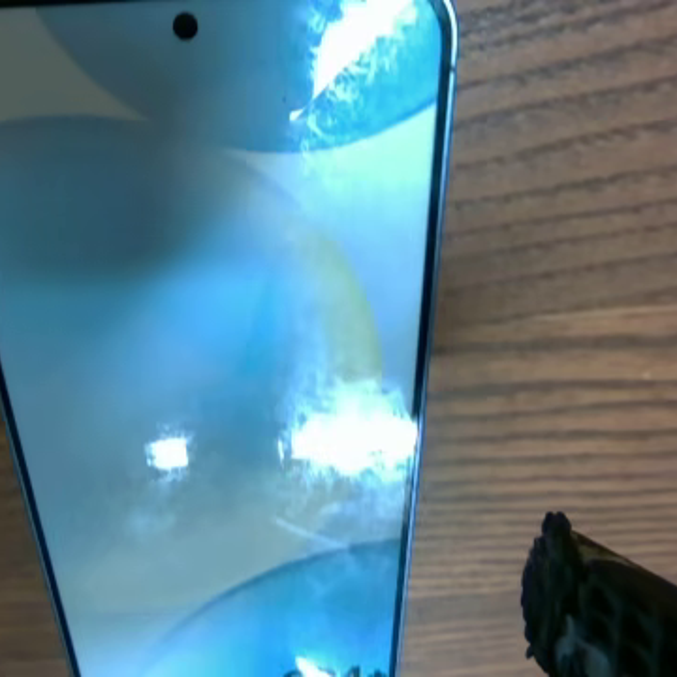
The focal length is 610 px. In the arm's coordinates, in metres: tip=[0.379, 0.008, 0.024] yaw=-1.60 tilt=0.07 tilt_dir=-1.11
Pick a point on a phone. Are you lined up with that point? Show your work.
Phone: at (190, 143)
Where the gripper would land: (236, 476)
Offset right in the picture ≈ -0.007 m
Offset up in the picture ≈ 0.059 m
Picture right, in the arm's axes = (cos(yaw), sin(yaw)) = (cos(-1.60), sin(-1.60)) = (-0.029, -1.000)
Picture up, in the arm's axes = (-sin(yaw), cos(yaw)) = (1.000, -0.029)
Move = offset right * picture right + offset up * picture up = -0.007 * (-0.029, -1.000) + 0.059 * (1.000, -0.029) = (0.059, 0.005) m
Goal = tip + move = (0.379, 0.008) + (0.059, 0.005) = (0.438, 0.013) m
Length of the move = sqrt(0.059^2 + 0.005^2) = 0.059 m
Lined up (within 0.02 m)? 0.059 >= 0.02, so no
